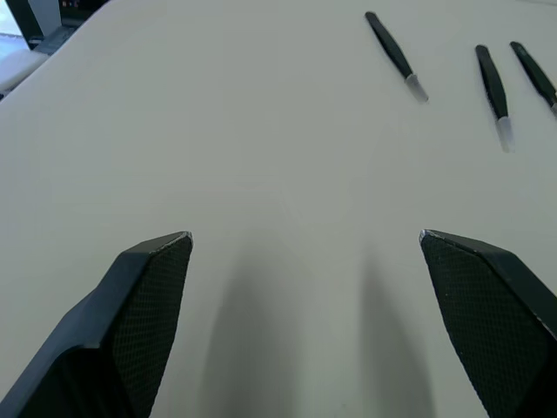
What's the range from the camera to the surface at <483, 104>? 0.199 m from the camera.
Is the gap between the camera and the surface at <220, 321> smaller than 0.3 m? Yes
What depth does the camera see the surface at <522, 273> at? 0.067 m, roughly.
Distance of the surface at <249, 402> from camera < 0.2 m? Yes
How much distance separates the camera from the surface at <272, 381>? 0.103 m, roughly.
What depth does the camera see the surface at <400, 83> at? Roughly 0.209 m.
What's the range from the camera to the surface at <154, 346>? 0.073 m, roughly.
